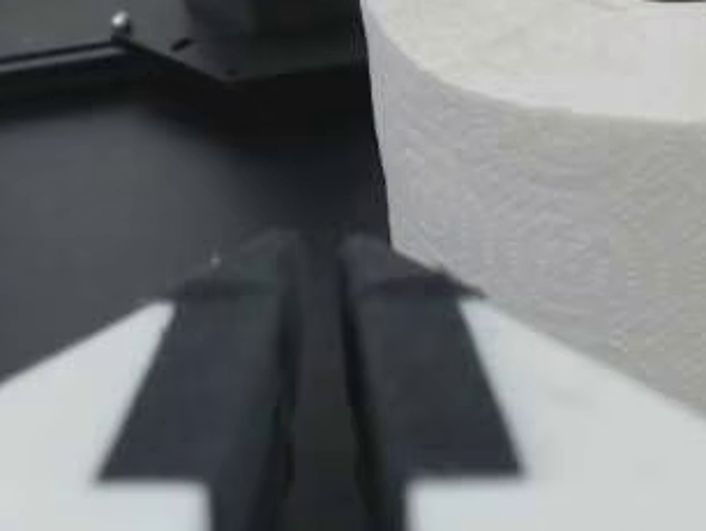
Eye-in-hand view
what depth is pixel (123, 292) at
72.1 cm.
Which has the larger distance to the camera, pixel (211, 151) or pixel (647, 331)?
Pixel (211, 151).
So which is further, pixel (665, 342) or pixel (3, 56)?
Pixel (3, 56).
Find which of pixel (65, 3) and pixel (474, 17) lies farther from the camera.
Pixel (65, 3).
Estimate the true distance between pixel (65, 3) and pixel (665, 342).
71.8 cm.
